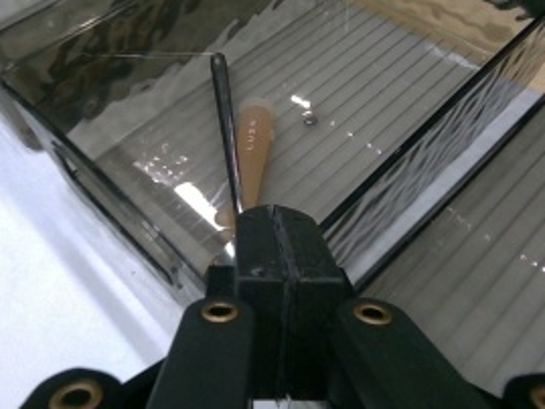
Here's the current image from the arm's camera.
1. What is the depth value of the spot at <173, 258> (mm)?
140 millimeters.
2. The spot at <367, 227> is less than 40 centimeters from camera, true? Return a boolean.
True
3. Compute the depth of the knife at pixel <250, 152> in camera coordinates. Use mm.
237 millimeters.
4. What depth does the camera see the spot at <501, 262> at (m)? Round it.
0.22 meters.
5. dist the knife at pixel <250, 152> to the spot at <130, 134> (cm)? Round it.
8 centimeters.
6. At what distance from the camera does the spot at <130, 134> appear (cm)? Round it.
26 centimeters.
